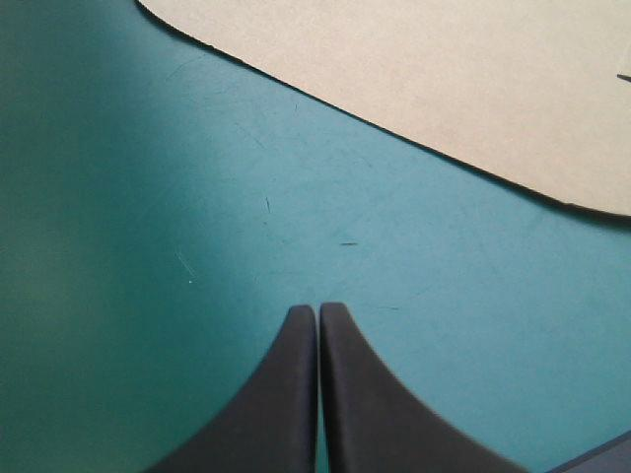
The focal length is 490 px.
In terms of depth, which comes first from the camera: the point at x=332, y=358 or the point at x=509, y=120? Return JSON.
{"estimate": "point at x=332, y=358"}
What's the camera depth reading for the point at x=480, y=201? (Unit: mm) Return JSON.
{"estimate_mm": 281}
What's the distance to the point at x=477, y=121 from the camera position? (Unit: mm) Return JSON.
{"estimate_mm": 307}
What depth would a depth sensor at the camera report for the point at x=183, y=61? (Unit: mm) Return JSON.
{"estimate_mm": 334}
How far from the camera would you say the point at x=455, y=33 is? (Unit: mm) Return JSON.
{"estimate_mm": 343}
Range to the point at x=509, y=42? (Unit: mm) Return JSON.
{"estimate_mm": 337}
